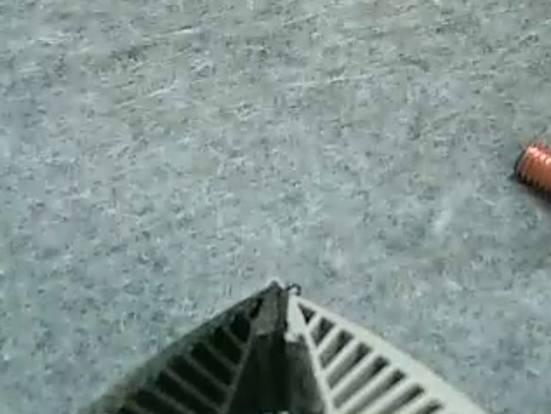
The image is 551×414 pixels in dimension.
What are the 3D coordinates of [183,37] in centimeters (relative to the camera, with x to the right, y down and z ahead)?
(-2.4, -4.4, 20.3)

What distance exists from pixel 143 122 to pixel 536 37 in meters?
0.100

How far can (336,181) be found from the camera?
18.2 centimetres

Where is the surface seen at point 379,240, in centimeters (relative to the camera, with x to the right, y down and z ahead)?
(2.3, 0.8, 17.6)

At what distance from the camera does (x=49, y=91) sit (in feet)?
0.661

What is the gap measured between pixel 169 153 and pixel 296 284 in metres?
0.045

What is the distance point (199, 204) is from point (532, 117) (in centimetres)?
8.2

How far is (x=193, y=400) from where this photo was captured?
103mm

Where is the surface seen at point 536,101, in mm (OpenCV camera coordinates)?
(63, -25, 185)

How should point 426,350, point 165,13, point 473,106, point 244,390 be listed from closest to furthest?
1. point 244,390
2. point 426,350
3. point 473,106
4. point 165,13

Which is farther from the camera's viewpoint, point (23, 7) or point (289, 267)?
point (23, 7)

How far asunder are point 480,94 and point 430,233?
0.127ft

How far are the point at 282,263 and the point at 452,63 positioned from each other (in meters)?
0.066

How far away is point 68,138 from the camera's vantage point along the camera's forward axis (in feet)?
0.640

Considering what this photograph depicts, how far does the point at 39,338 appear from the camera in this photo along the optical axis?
17.6 centimetres

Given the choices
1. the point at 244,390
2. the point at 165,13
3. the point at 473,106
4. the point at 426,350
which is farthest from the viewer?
the point at 165,13

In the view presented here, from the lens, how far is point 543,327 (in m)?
0.164

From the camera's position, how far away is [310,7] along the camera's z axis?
203 mm

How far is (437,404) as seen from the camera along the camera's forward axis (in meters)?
0.098

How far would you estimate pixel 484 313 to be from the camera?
0.167m

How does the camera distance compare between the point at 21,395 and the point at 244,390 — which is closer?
the point at 244,390

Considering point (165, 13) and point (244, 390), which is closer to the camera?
point (244, 390)

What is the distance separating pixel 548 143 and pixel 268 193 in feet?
0.219
